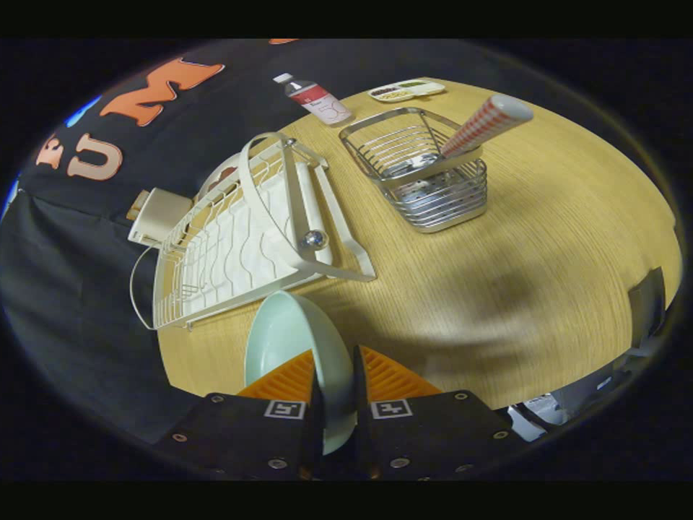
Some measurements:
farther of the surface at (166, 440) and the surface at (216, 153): the surface at (216, 153)
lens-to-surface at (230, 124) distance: 0.515 m
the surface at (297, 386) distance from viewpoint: 0.093 m
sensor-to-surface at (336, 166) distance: 0.333 m
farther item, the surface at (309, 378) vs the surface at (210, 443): the surface at (309, 378)
